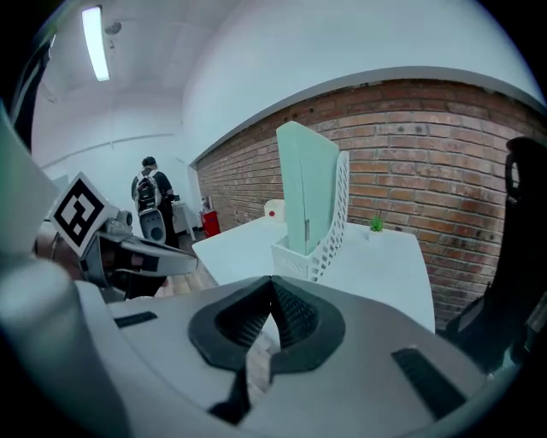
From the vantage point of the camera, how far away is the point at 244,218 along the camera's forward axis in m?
1.423

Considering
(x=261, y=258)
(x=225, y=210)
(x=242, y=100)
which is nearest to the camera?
(x=261, y=258)

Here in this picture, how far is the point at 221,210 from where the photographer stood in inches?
71.59

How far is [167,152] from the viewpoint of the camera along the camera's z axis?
1.904 metres

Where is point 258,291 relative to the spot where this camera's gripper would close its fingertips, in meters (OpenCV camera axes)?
(-0.004, 0.002, -0.020)

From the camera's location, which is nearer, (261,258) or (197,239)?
(261,258)

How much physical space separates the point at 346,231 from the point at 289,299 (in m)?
0.545

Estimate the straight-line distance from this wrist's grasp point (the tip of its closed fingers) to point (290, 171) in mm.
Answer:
150

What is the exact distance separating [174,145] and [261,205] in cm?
235.8

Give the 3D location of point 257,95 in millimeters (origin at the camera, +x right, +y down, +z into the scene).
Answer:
(-103, -776, 651)

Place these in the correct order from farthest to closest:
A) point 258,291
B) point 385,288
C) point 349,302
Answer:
1. point 385,288
2. point 258,291
3. point 349,302

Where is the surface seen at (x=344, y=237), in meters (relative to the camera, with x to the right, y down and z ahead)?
(0.289, 0.089, 0.481)

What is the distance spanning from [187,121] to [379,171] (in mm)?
2751

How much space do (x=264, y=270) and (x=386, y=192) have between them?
631 mm

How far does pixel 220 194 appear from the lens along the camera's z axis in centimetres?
172.0

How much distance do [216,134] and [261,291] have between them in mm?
1459

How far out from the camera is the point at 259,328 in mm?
85

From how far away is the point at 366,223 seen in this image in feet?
1.951

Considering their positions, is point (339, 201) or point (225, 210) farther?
point (225, 210)

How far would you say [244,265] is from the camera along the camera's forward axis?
0.390 metres

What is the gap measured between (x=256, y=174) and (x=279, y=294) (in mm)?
1077

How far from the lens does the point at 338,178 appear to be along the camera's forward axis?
265 millimetres

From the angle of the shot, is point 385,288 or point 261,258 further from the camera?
point 261,258

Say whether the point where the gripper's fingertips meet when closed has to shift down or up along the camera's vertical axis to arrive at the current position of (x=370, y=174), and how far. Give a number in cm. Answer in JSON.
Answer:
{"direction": "up", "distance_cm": 25.1}

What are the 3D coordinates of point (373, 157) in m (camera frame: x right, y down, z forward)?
(0.465, -0.270, 0.486)

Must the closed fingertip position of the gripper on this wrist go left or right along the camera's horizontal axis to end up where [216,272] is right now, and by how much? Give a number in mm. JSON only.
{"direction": "left", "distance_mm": 171}

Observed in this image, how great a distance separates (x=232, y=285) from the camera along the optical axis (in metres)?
0.088
